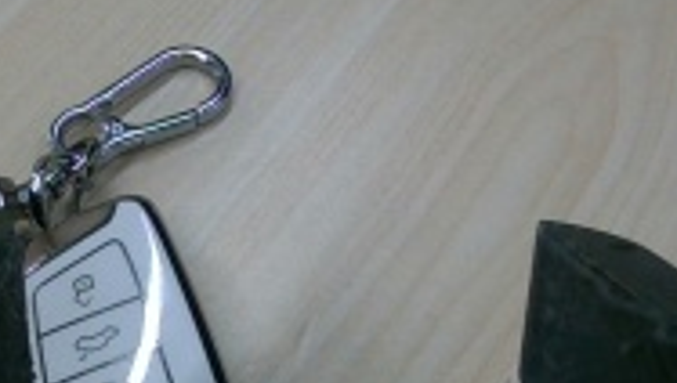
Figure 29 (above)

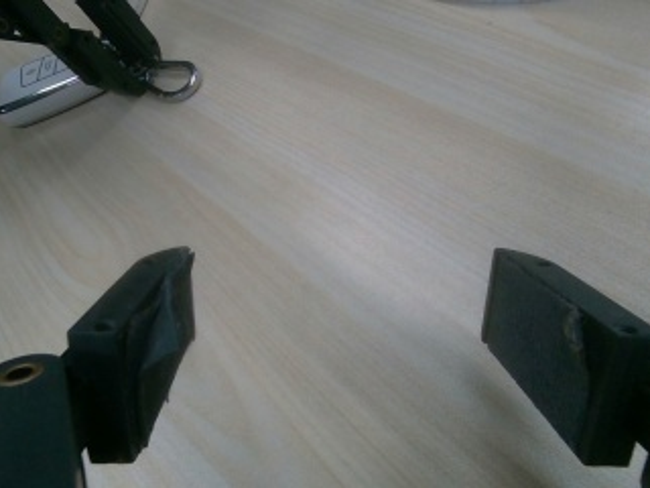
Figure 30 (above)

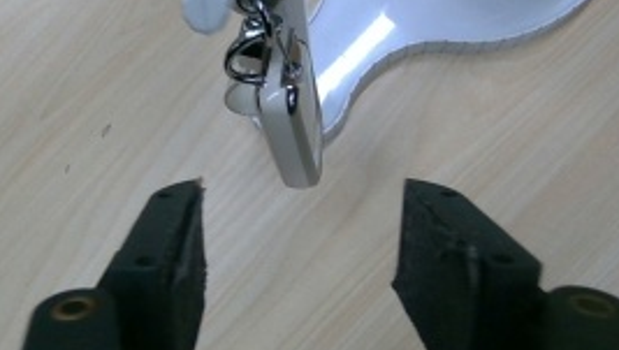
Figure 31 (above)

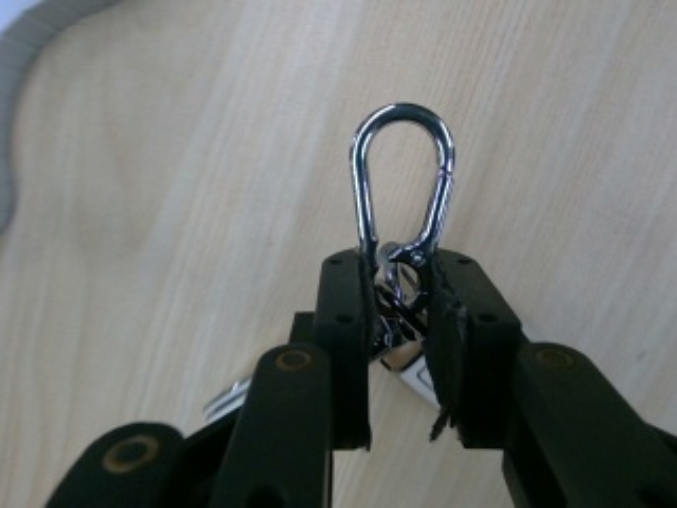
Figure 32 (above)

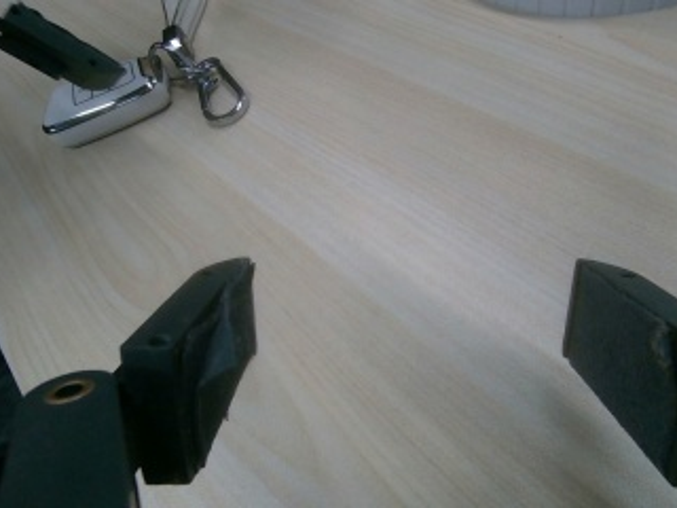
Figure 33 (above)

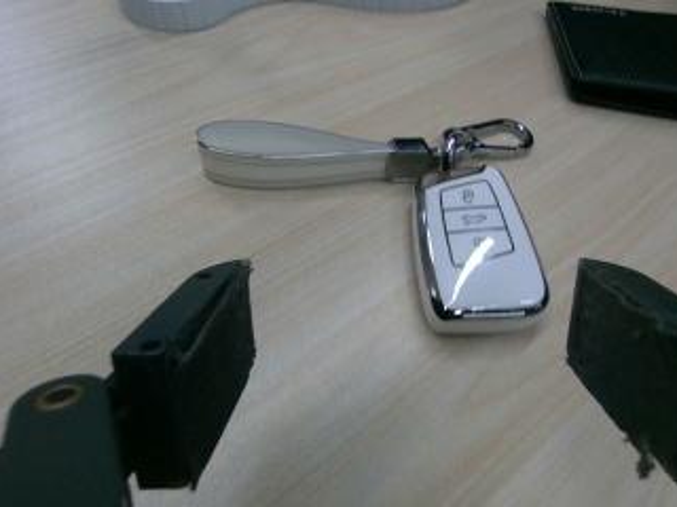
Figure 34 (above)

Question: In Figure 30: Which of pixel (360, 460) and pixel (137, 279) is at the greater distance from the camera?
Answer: pixel (360, 460)

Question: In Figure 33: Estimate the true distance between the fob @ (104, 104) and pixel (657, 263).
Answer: around 239 mm

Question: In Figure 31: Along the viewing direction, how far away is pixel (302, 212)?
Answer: around 285 mm

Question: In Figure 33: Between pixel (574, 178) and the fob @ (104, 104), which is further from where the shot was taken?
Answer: the fob @ (104, 104)

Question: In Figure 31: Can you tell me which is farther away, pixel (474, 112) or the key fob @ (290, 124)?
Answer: pixel (474, 112)

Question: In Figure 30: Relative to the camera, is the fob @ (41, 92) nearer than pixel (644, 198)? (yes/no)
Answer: no

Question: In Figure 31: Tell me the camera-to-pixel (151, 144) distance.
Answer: around 293 mm

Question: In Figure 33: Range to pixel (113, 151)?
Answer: around 234 mm

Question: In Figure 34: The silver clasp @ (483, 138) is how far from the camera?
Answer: around 208 mm

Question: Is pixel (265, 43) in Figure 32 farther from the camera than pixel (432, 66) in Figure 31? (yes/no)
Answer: no

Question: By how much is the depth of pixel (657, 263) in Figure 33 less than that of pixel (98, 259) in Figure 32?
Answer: 46 mm

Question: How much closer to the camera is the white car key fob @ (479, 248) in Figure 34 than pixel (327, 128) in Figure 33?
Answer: 45 mm

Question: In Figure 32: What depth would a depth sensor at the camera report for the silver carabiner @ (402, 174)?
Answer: around 155 mm

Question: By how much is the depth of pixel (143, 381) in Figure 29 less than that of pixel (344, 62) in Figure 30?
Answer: 57 mm

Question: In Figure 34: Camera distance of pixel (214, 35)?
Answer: around 244 mm

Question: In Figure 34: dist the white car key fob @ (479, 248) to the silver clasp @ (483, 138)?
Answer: around 82 mm

